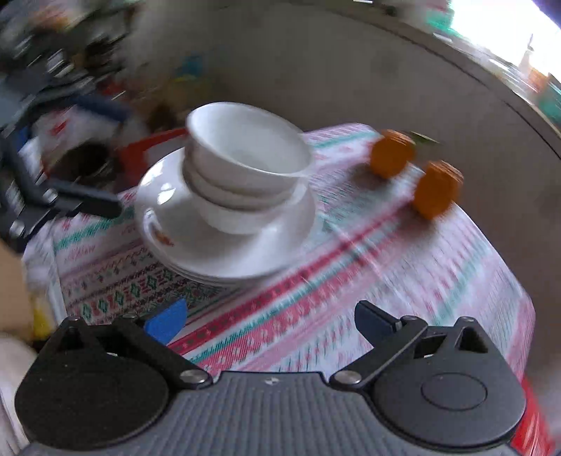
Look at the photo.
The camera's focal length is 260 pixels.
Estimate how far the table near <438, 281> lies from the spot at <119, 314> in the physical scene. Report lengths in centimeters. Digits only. 36.4
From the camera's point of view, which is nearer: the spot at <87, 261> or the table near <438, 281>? spot at <87, 261>
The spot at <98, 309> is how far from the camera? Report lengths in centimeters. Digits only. 18.9
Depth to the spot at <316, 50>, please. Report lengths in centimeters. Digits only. 95.2
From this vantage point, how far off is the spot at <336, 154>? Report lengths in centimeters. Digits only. 40.0
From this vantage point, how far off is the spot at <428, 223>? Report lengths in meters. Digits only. 0.352
